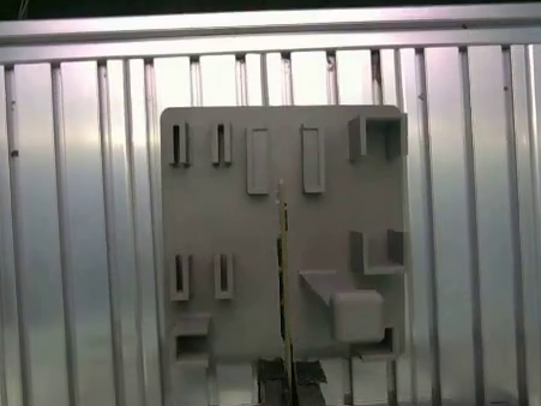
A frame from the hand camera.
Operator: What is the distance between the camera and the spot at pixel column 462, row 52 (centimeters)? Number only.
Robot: 42.8
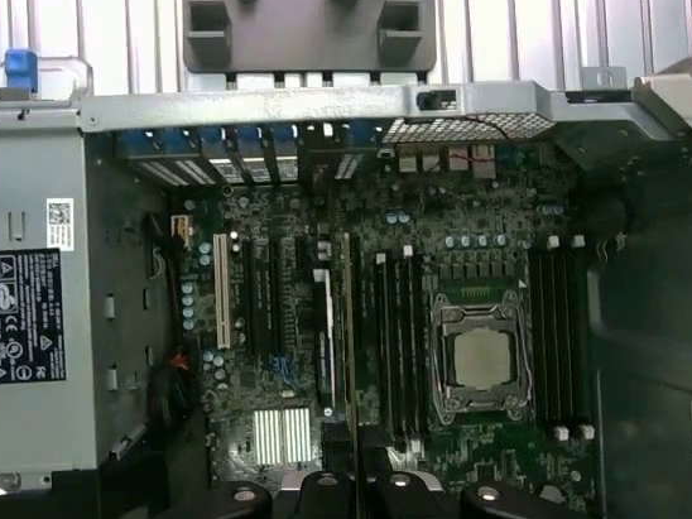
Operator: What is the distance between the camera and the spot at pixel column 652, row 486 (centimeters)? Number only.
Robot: 34.6
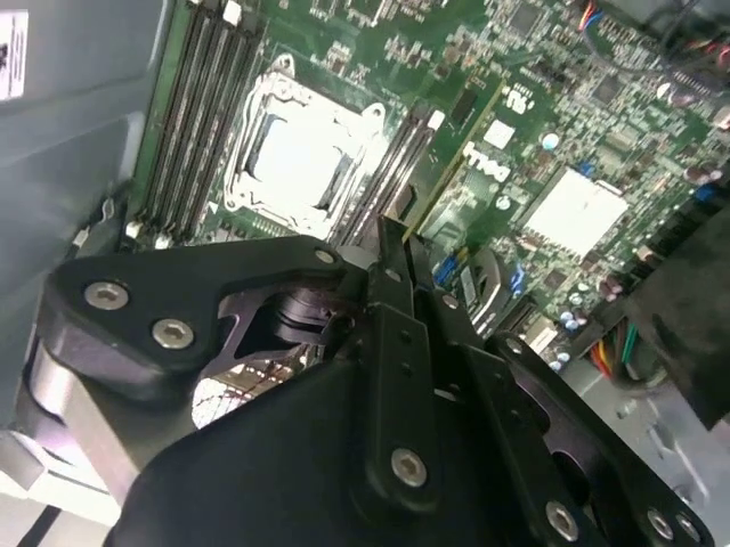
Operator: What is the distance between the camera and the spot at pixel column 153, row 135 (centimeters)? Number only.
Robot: 27.1
